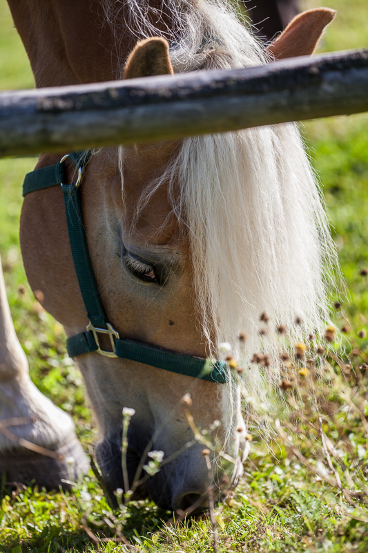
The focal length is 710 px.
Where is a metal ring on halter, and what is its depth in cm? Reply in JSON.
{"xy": [79, 173], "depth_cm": 87.6}
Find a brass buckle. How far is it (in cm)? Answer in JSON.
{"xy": [111, 336], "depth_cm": 87.5}
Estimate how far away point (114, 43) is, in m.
0.87
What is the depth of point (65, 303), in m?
0.93
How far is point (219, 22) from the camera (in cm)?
83.4
